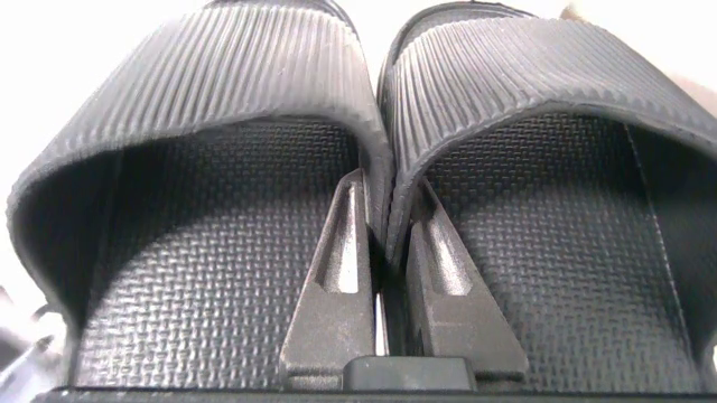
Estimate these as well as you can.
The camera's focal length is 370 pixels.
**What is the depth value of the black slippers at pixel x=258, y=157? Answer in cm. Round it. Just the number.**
12

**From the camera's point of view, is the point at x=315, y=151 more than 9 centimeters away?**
Yes

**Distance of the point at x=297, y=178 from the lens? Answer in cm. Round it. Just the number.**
12

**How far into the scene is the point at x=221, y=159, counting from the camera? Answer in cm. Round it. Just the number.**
11

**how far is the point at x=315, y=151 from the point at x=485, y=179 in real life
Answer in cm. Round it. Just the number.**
6

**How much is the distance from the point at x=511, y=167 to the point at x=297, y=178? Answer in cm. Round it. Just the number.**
7

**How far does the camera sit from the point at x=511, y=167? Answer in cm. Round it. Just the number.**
12

